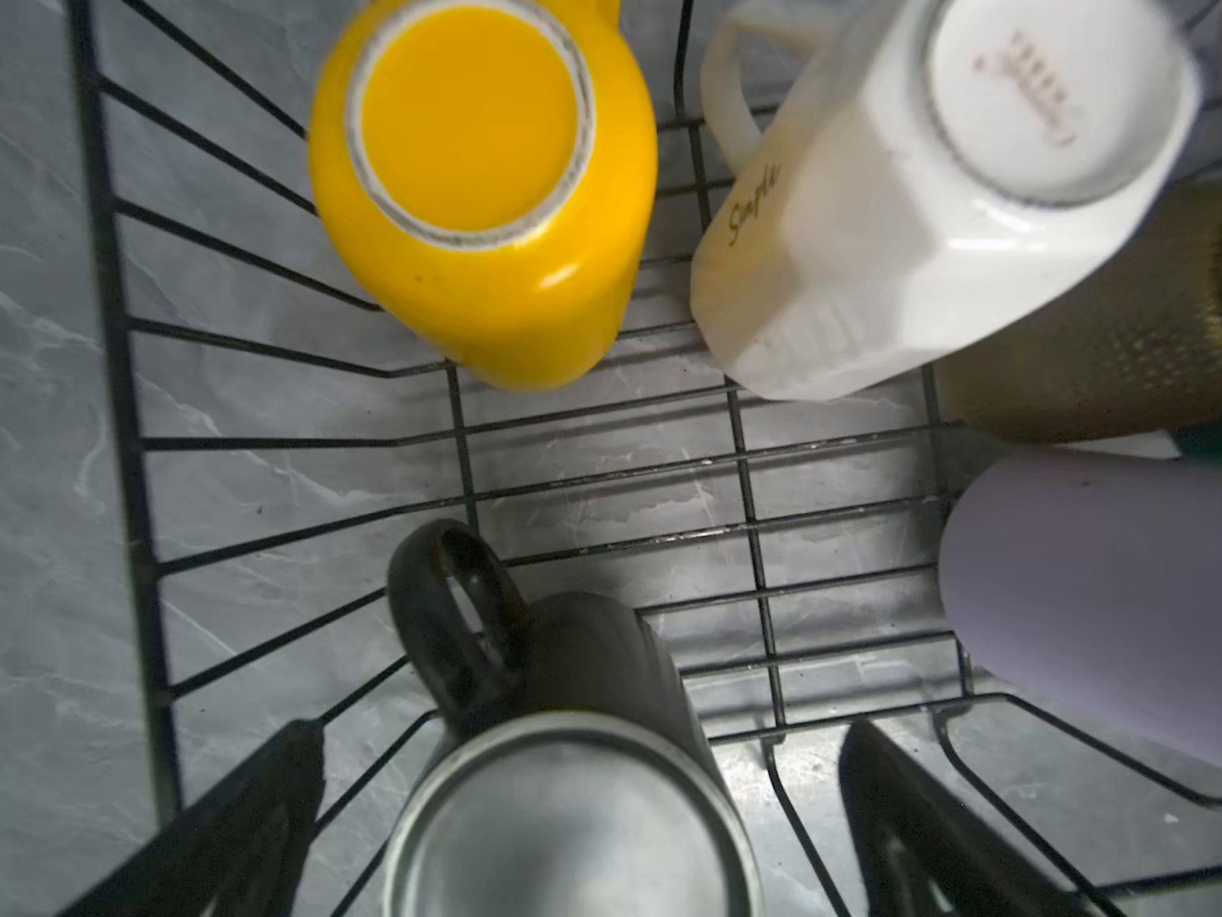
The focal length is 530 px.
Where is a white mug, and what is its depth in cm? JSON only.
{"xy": [961, 159], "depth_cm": 9.4}
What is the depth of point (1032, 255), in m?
0.10
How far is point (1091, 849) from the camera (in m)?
0.23
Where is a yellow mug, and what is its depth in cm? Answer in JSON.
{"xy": [484, 119], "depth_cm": 10.9}
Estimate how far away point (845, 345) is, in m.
0.14
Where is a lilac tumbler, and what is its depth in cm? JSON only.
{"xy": [1155, 591], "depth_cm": 13.1}
